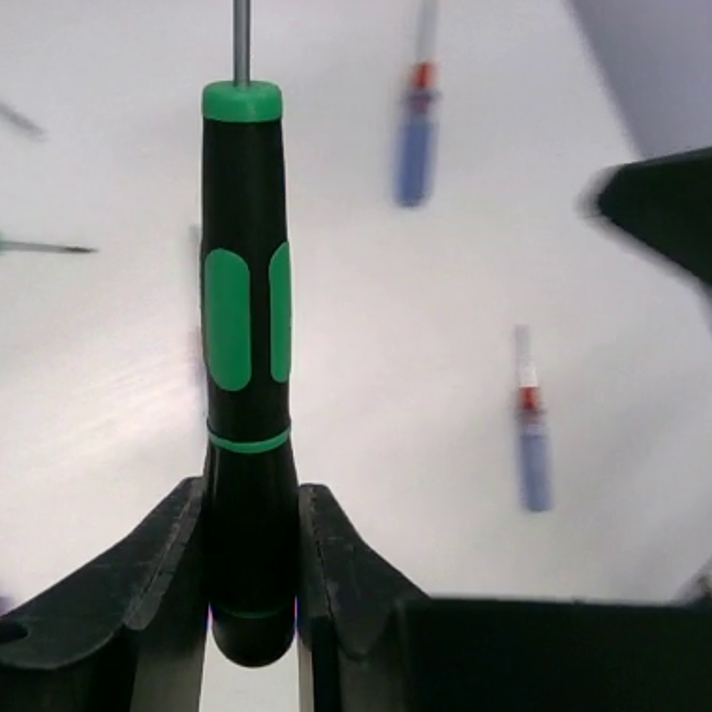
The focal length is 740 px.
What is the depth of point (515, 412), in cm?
48.9
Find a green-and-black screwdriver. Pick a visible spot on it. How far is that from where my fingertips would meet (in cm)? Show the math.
Where the fingertips would meet: at (251, 499), depth ≈ 14.9 cm
Green-and-black screwdriver: at (250, 502), depth ≈ 11.8 cm
Ahead = object depth - fingertip depth = 11.8 - 14.9 = -3.1 cm
Right of the fingertips ≈ 0.1 cm
Down from the fingertips ≈ -0.3 cm
Distance = √(ahead² + right² + down²) = √((-3.1)² + 0.1² + (-0.3)²) = 3.1 cm
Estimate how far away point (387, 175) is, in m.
0.47
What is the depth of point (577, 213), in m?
0.54
